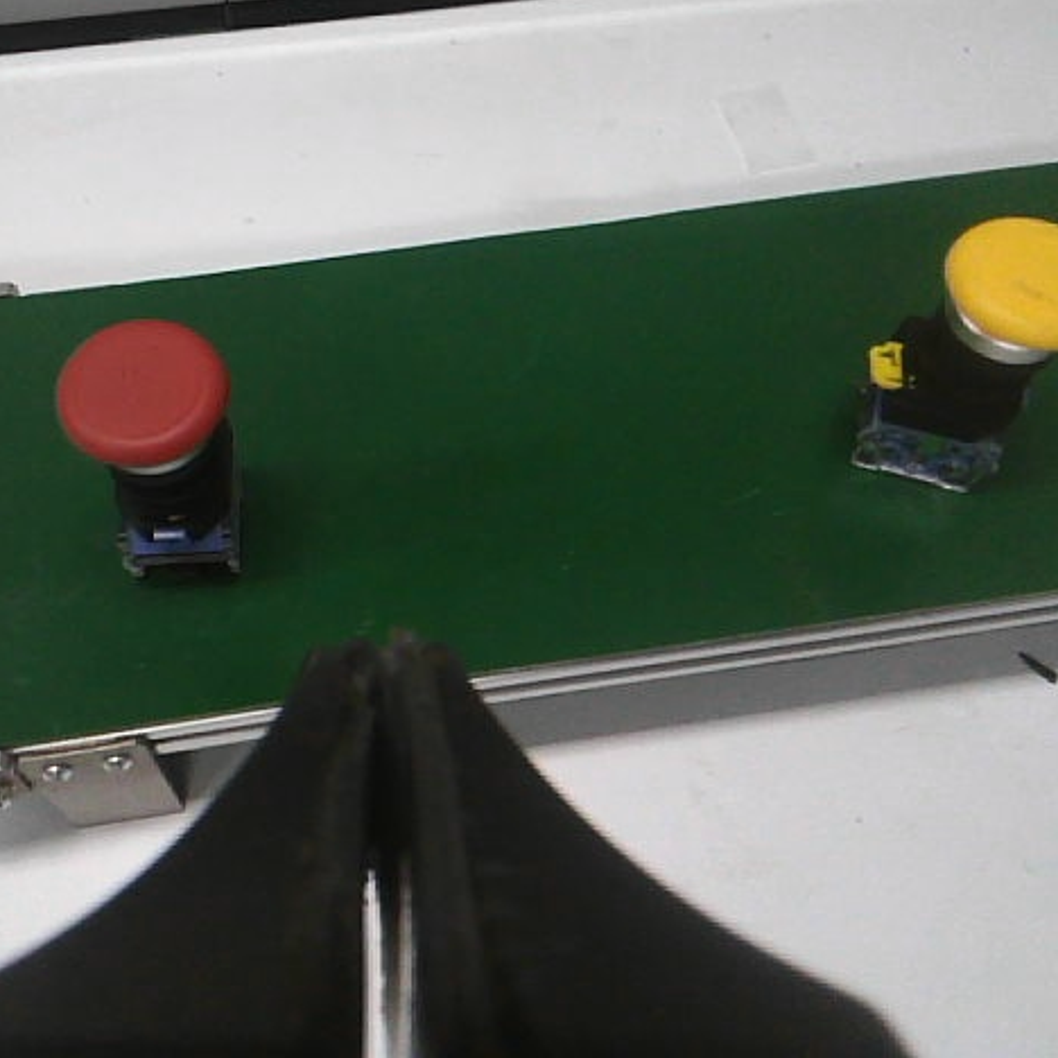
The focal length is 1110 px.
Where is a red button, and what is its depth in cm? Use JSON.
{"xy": [145, 385], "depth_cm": 25.1}
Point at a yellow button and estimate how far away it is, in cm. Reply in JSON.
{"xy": [1020, 272], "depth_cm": 26.2}
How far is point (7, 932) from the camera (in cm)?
32.5
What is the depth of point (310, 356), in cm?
34.1
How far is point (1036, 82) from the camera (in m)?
0.492
